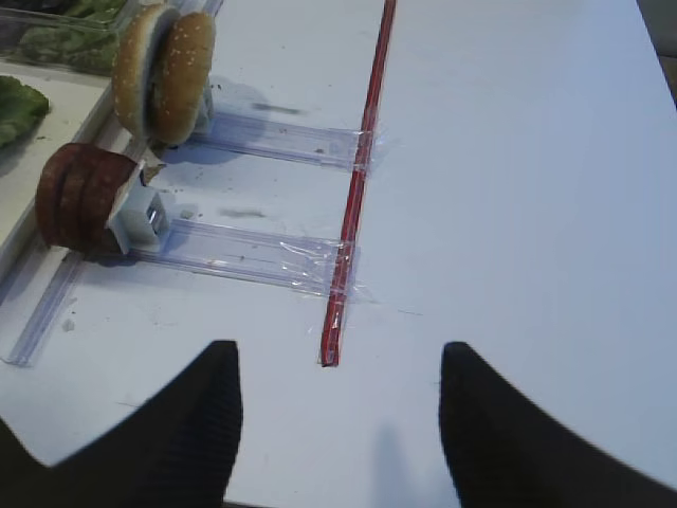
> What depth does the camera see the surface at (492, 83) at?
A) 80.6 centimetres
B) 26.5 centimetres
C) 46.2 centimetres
C) 46.2 centimetres
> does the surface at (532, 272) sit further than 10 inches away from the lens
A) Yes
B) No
A) Yes
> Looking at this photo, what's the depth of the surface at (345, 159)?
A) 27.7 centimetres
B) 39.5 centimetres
B) 39.5 centimetres
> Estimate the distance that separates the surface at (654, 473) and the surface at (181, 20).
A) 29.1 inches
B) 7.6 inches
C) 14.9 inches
C) 14.9 inches
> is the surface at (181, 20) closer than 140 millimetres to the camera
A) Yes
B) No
B) No
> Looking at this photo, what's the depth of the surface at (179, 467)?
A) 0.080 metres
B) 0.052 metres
A) 0.080 metres
